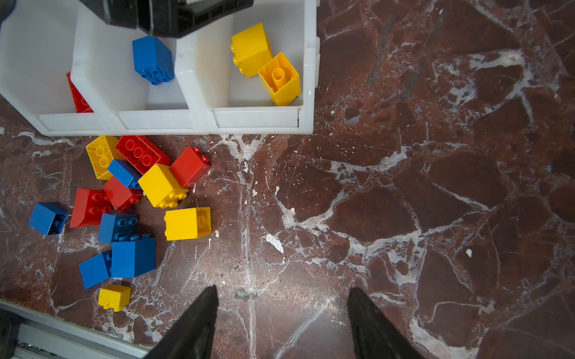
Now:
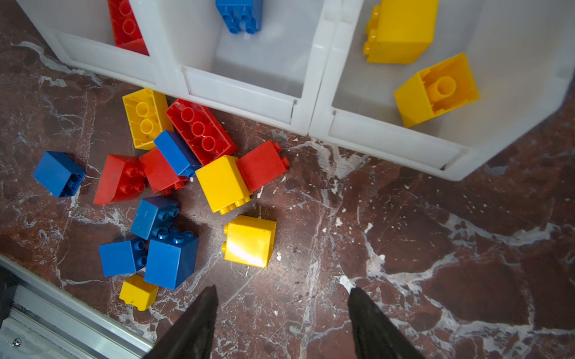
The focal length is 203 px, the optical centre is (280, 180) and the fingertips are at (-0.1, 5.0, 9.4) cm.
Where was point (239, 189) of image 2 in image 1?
[169, 184]
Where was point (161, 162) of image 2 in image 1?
[116, 184]
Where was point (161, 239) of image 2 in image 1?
[120, 240]
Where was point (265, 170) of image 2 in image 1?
[189, 167]
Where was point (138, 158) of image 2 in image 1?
[102, 188]
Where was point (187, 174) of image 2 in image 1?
[133, 185]
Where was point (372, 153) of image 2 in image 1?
[251, 130]
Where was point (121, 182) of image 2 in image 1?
[89, 205]
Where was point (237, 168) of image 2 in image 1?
[169, 172]
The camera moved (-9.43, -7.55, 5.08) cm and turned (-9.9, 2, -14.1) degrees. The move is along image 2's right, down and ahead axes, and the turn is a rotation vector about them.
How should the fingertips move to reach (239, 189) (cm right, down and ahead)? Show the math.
In image 1: (169, 184)
Lens distortion: small
Corrected for the turn = (169, 184) rotated by (9.9, -2, 14.1) degrees = (164, 119)
Parallax in x = 164 - 239 = -75 px
Pixels from centre = 164 - 280 = -116 px
Depth = (focal length * move right - pixels from centre * move ahead) / parallax = (203 * (-9.43) - (-116) * 5.08) / (-75) = (-1914.29 - (-589.28)) / (-75) = -1325.01 / (-75) = 17.7 cm
Right of the camera = (x - centre x) * depth / focal length = (239 - 280) * 17.7 / 203 = -3.6 cm
Down from the camera = (y - centre y) * depth / focal length = (189 - 180) * 17.7 / 203 = 0.8 cm
Offset = (right, down, depth) - fingertips = (-3.6, 0.8, 17.7) - (-0.1, 5.0, 9.4) = (-3.5, -4.2, 8.3) cm
Between the fingers? no
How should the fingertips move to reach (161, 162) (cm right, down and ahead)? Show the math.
In image 1: (116, 184)
Lens distortion: small
Corrected for the turn = (116, 184) rotated by (9.9, -2, 14.1) degrees = (108, 105)
Parallax in y = 105 - 162 = -57 px
Pixels from centre = 105 - 180 = -75 px
Depth = (focal length * move down - pixels from centre * move ahead) / parallax = (203 * (-7.55) - (-75) * 5.08) / (-57) = (-1532.65 - (-381)) / (-57) = -1151.65 / (-57) = 20.2 cm
Right of the camera: about -11.8 cm
Down from the camera: about -1.6 cm
Offset = (right, down, depth) - fingertips = (-11.8, -1.6, 20.2) - (-0.1, 5.0, 9.4) = (-11.7, -6.6, 10.8) cm
Between the fingers? no
